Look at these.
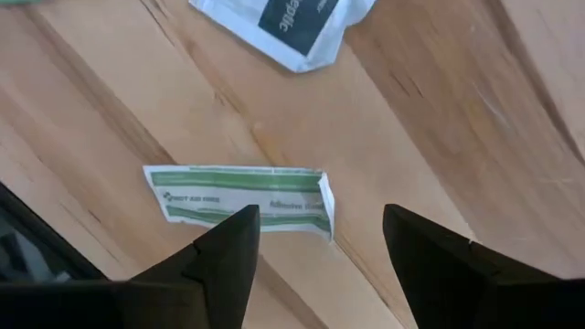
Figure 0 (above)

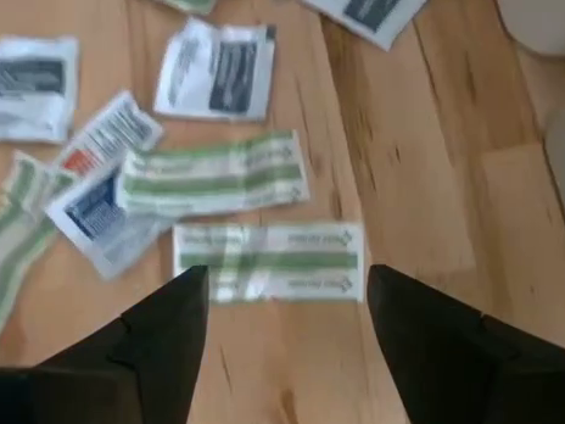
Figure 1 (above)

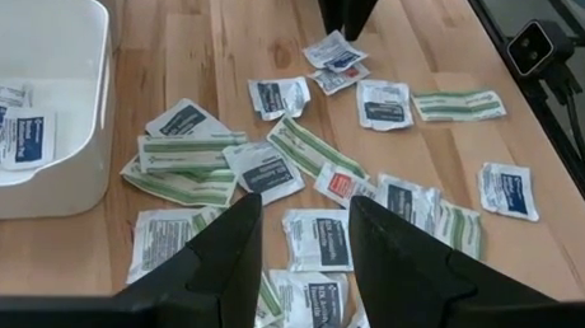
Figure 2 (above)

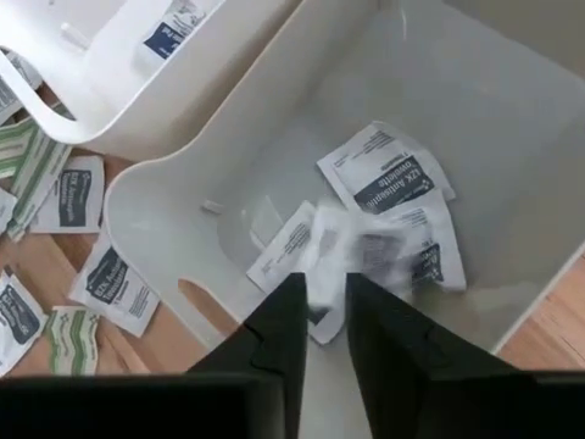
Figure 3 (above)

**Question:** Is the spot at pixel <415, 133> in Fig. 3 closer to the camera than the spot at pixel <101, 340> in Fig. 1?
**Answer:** no

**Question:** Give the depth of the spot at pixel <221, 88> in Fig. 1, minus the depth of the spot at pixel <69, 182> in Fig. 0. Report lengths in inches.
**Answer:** 1.6

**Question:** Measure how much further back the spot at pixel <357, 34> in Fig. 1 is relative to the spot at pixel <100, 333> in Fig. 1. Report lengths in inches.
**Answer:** 5.1

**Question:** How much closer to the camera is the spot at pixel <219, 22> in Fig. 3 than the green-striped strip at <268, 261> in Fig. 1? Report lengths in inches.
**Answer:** 0.9

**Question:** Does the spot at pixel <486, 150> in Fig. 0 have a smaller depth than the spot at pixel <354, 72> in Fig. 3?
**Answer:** yes

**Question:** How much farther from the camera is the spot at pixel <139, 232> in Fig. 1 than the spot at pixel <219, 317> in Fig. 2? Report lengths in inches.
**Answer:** 4.8

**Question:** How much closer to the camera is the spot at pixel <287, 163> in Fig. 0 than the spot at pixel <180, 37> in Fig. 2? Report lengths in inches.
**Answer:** 10.4

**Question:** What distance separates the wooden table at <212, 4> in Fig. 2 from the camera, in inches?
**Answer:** 16.4

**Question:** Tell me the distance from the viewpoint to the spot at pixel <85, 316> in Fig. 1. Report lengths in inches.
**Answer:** 6.8

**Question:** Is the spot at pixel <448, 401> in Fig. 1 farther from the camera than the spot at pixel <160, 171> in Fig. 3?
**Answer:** no

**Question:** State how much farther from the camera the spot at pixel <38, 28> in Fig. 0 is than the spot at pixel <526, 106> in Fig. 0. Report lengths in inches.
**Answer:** 0.8

